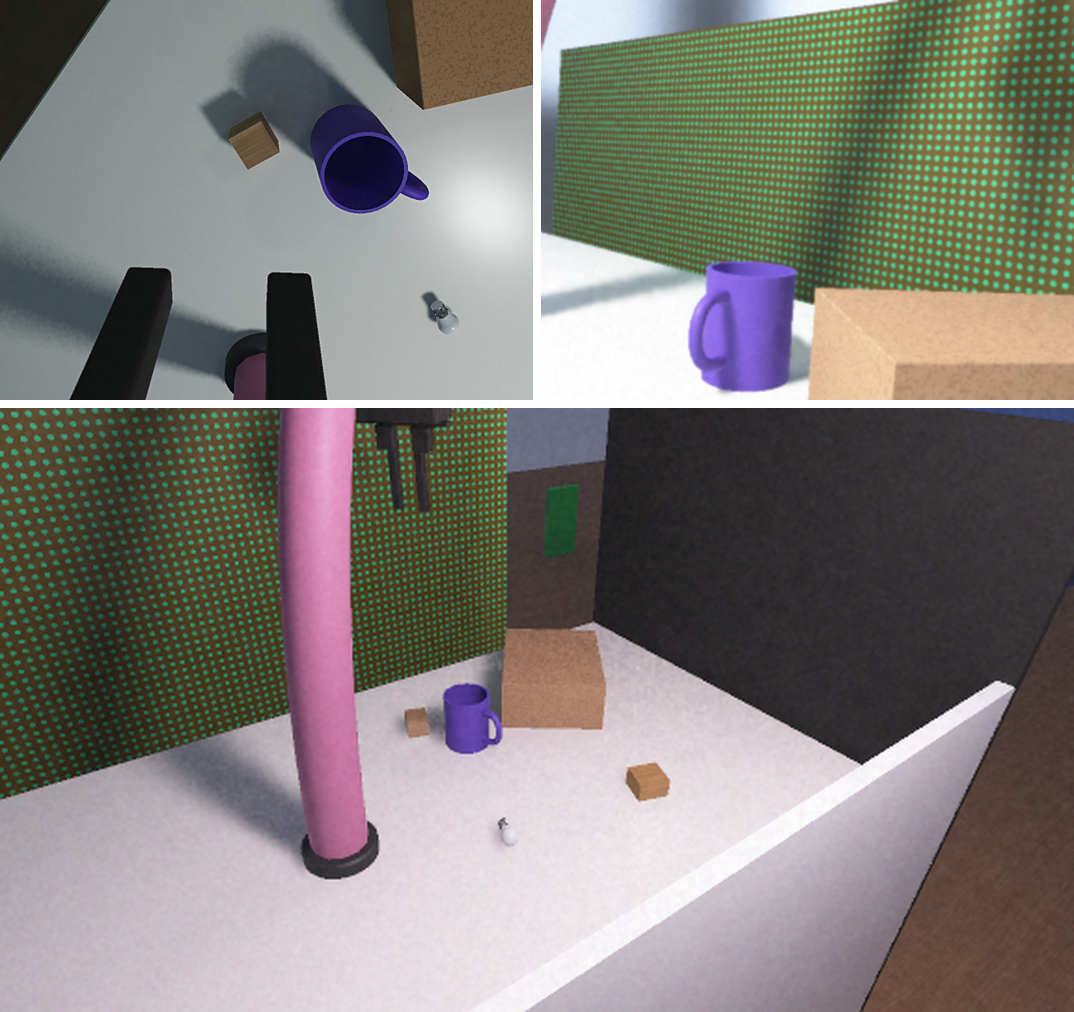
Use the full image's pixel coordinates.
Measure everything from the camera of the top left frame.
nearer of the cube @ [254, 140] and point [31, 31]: The cube @ [254, 140].
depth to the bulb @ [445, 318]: 52.6 cm.
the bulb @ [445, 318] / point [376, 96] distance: 24.5 cm.
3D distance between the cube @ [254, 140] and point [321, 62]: 8.8 cm.
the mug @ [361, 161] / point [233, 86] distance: 13.4 cm.
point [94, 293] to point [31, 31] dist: 87.6 cm.
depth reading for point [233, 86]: 44.1 cm.
